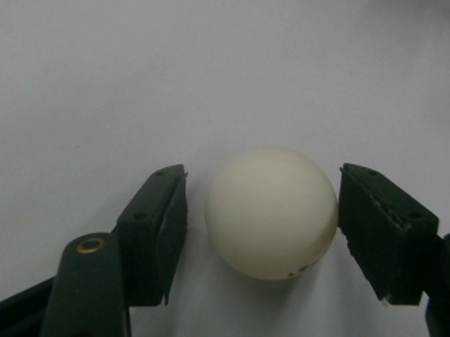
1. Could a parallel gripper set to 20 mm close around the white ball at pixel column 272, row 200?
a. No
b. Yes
a. No
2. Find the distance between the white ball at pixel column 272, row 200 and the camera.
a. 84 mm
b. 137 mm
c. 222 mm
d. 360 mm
a. 84 mm
